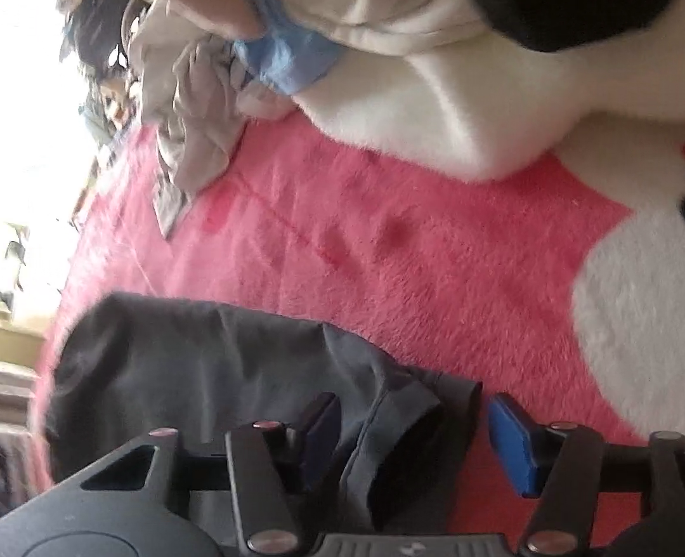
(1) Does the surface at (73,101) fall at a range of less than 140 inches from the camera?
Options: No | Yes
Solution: Yes
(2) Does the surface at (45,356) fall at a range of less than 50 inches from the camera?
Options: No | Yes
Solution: Yes
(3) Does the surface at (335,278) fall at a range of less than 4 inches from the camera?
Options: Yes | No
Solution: No
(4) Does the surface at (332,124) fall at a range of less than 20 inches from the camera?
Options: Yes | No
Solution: Yes
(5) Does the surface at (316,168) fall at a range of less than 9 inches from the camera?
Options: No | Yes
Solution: No
